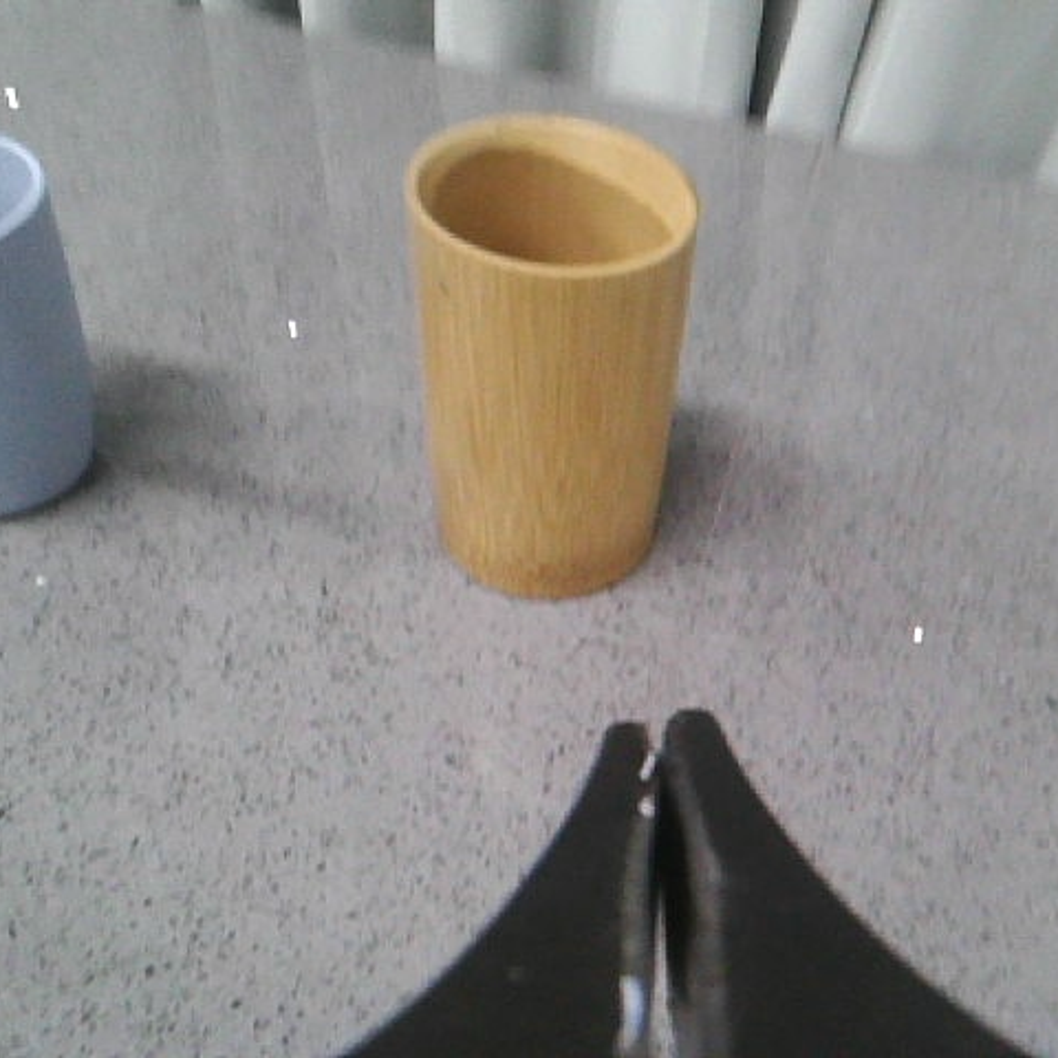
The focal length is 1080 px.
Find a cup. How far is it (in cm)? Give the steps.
Position in the image: (552, 219)
Opposite edges: (552, 115), (552, 596)
Apparent span = 596 - 115 = 481 px
Real span ≈ 15.1 cm
Distance from the camera = focal length * real span / apparent span = 1080 * 15.1 / 481 = 33.9 cm
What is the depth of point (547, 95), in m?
0.626
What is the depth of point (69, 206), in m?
0.499
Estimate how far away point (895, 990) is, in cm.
6.6
